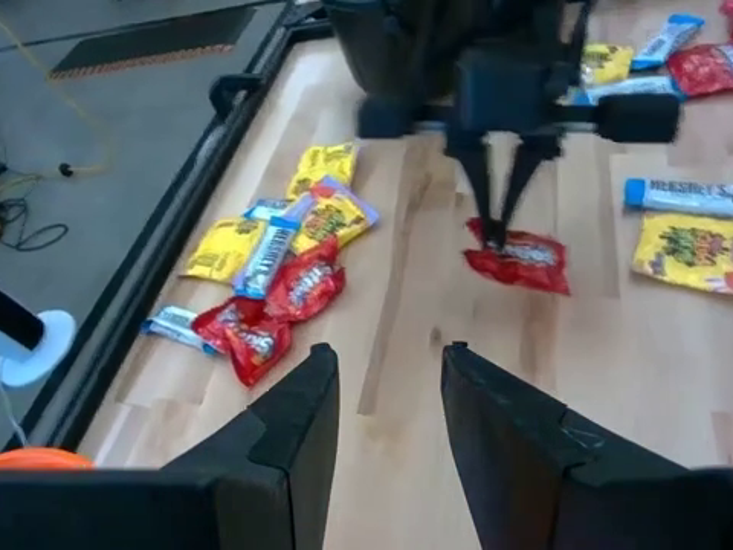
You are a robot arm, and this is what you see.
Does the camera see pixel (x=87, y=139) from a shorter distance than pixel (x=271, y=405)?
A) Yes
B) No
B
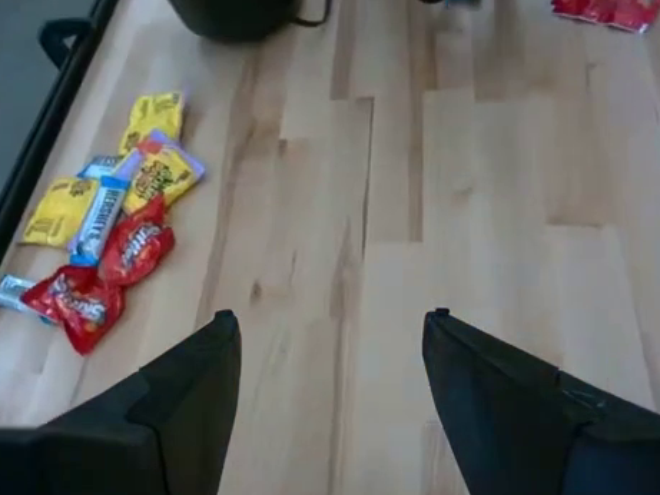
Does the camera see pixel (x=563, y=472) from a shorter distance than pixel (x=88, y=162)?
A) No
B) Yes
B
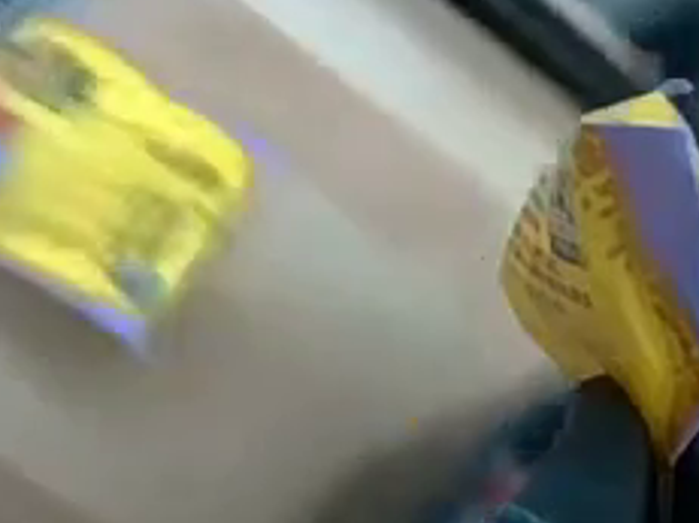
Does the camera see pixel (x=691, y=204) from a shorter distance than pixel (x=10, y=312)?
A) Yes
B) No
A
